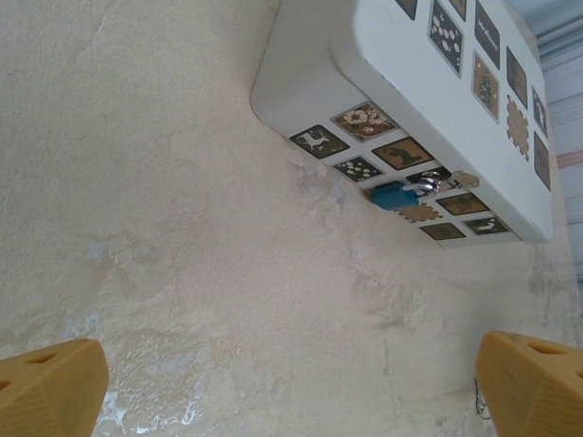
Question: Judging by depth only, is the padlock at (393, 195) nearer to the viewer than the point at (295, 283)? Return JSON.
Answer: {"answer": false}

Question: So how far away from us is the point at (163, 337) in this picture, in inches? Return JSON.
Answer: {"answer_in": 7}

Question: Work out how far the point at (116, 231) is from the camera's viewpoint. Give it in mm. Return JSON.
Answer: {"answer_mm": 162}

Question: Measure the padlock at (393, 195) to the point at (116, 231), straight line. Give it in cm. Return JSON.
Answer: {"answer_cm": 18}

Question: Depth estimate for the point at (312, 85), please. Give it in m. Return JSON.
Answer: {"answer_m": 0.19}

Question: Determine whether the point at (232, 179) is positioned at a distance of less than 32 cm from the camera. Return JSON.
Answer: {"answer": true}

